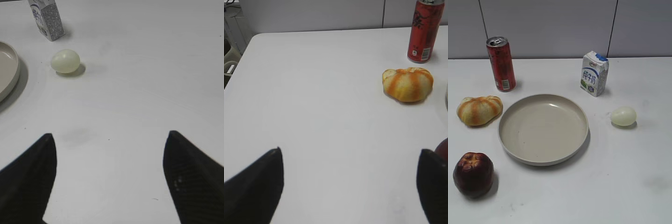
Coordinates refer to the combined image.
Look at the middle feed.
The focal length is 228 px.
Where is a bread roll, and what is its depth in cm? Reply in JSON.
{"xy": [408, 84], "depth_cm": 44.7}
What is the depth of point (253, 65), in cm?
58.3
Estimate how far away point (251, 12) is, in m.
0.65
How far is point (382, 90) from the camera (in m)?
0.51
